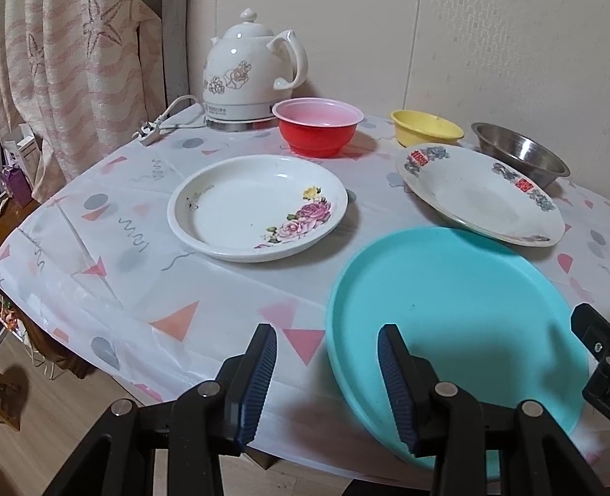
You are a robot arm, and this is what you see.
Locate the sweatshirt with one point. Sweatshirt not found.
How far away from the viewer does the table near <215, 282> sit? 20.8 centimeters.
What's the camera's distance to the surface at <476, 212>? 28.2 centimeters.
